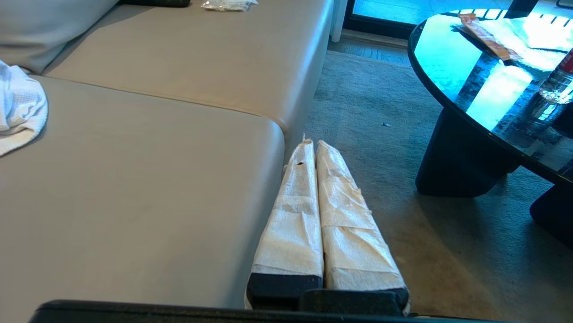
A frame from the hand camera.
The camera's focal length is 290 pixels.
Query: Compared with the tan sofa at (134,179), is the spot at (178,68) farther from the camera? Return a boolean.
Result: true
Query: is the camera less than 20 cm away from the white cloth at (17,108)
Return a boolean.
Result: false
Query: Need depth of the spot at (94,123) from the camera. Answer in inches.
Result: 18.3 in from the camera.
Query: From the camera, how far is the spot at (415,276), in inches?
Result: 31.2 in from the camera.
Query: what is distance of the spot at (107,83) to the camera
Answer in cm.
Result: Around 57.1 cm.
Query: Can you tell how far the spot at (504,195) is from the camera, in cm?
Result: Estimated at 101.1 cm.
